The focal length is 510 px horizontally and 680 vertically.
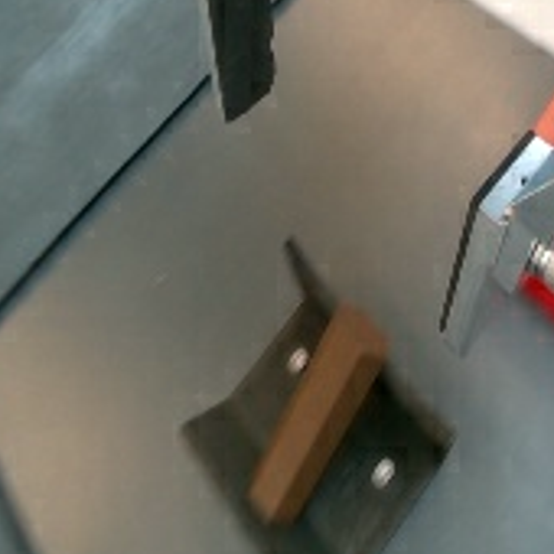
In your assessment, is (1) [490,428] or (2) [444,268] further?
(2) [444,268]

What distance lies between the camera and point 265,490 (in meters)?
0.29

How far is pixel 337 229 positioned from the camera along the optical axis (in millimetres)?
362

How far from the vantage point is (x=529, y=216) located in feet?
0.32

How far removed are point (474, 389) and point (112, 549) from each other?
0.24 m

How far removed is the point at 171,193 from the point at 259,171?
0.229ft

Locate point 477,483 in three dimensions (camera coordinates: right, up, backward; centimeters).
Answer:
(12.1, -9.4, -29.5)

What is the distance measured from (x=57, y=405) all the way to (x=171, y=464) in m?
0.09

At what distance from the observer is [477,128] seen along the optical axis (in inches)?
14.18

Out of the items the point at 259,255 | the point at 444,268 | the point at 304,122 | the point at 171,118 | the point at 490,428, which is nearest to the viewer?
the point at 490,428

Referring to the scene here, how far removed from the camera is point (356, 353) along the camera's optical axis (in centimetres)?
24.5

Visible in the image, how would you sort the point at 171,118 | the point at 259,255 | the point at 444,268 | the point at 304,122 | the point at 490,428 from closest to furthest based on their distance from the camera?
1. the point at 490,428
2. the point at 444,268
3. the point at 259,255
4. the point at 304,122
5. the point at 171,118

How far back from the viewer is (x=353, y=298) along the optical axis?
345mm

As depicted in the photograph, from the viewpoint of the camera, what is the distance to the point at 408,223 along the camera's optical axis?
35.1 cm

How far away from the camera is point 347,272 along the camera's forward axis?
13.84 inches

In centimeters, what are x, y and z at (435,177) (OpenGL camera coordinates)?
(11.3, 5.3, -35.6)

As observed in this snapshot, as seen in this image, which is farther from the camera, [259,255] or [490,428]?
[259,255]

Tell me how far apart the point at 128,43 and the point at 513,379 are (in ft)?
1.08

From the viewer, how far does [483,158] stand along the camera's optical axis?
352 mm

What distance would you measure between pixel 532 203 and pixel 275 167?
30.0 centimetres

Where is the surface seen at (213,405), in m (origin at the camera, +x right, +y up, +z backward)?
(-0.042, -0.065, -0.346)
